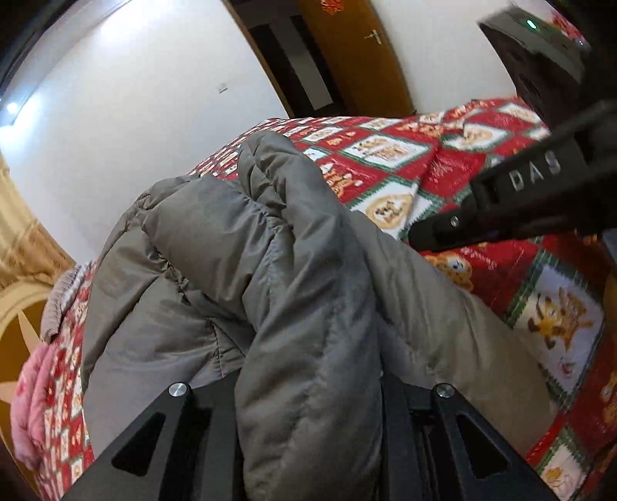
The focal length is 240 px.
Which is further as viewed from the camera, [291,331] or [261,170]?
[261,170]

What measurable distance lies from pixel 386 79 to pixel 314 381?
7.793 ft

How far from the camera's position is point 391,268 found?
117mm

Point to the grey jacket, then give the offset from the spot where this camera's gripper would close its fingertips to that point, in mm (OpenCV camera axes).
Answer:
(239, 247), offset (-37, -44, -11)

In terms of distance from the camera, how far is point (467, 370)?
86 mm

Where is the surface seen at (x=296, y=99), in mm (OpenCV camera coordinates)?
(-221, -2655, 3130)

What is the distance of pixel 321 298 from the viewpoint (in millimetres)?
86

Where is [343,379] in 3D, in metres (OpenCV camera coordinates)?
(0.010, 0.036, 0.068)

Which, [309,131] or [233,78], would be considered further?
[233,78]

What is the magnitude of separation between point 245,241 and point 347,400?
9.1 centimetres

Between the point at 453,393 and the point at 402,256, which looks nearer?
the point at 453,393

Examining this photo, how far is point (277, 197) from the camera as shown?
0.424ft

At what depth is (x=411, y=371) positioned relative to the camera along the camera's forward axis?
3.58 inches

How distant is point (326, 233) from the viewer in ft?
0.334

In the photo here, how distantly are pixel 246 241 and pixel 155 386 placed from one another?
0.108 metres

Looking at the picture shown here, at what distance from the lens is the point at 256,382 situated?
0.219ft

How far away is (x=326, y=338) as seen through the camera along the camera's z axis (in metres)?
0.077

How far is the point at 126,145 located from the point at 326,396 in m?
2.405
